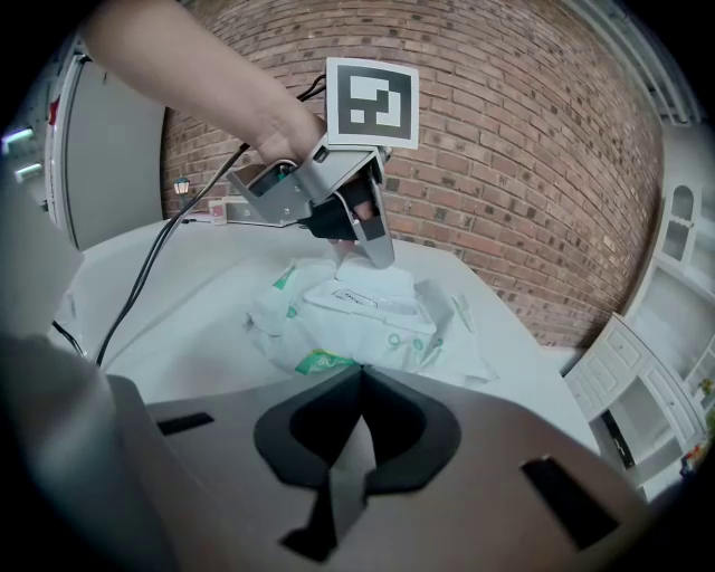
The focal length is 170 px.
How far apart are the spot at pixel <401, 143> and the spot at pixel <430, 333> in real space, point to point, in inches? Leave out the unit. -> 5
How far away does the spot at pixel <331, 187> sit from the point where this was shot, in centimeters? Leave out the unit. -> 11
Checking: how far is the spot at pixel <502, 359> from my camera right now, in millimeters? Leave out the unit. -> 138
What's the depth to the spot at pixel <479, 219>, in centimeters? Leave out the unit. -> 49
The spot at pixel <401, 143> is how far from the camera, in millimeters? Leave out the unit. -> 96
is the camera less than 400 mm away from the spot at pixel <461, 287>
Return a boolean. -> true
